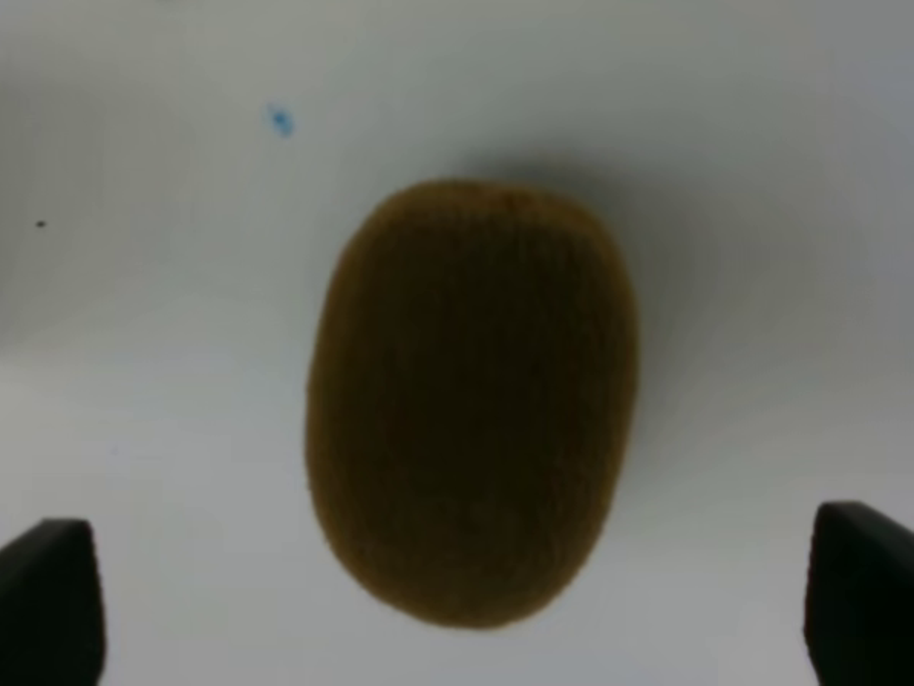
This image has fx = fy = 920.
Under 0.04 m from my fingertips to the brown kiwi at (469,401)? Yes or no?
Yes.
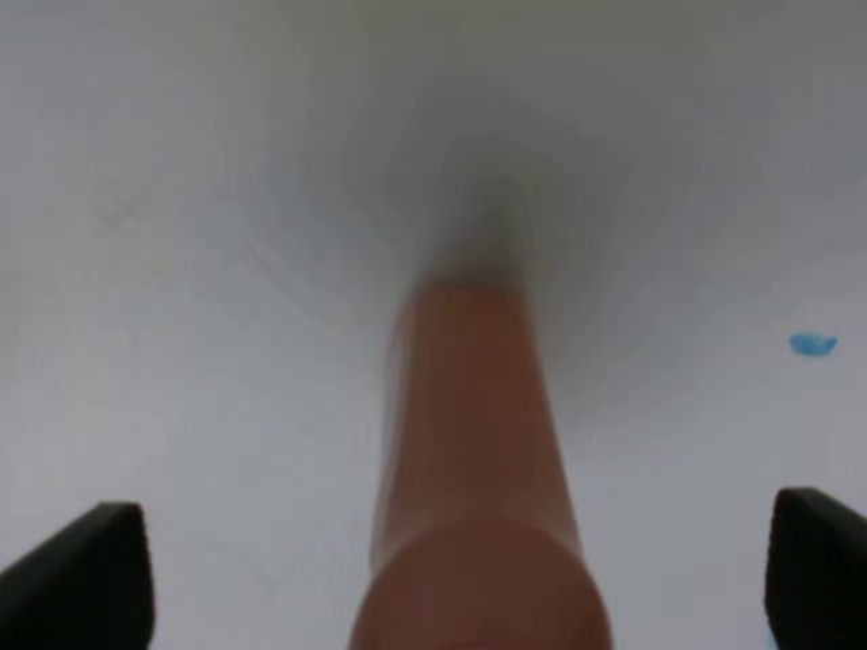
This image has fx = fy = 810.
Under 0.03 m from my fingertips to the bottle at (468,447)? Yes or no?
Yes.
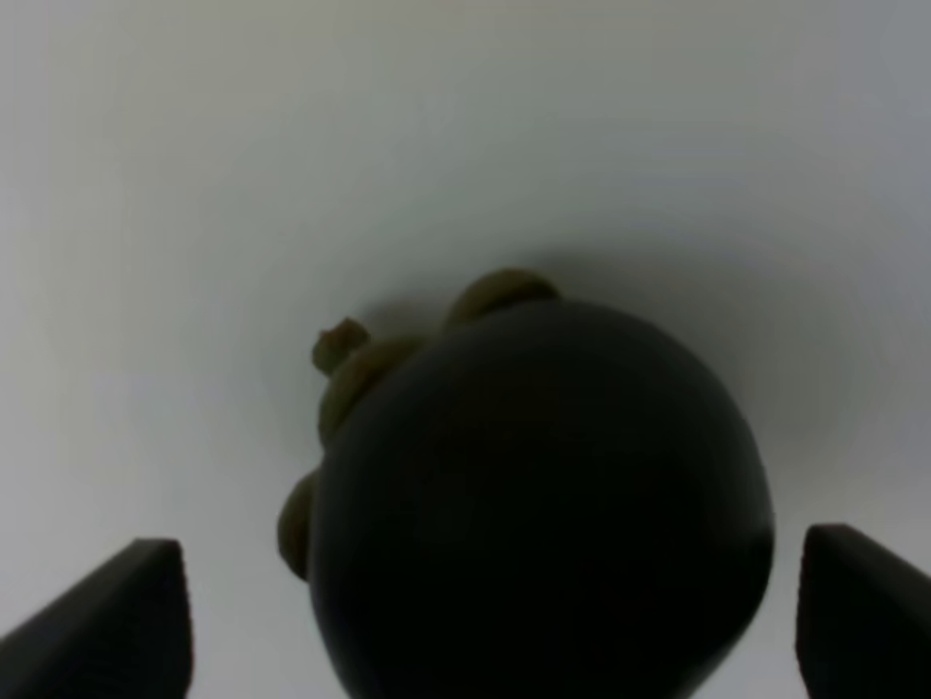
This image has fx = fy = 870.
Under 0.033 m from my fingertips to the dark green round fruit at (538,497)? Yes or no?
Yes.
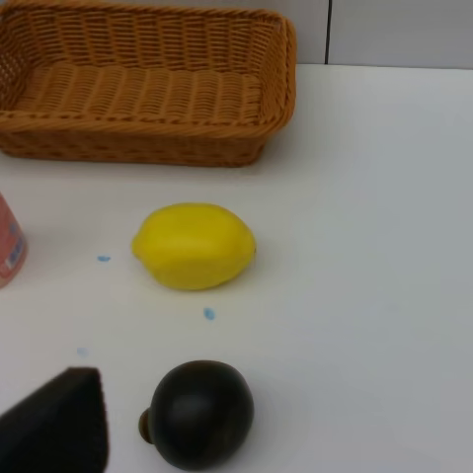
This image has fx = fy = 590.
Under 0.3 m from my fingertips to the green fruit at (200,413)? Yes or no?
Yes.
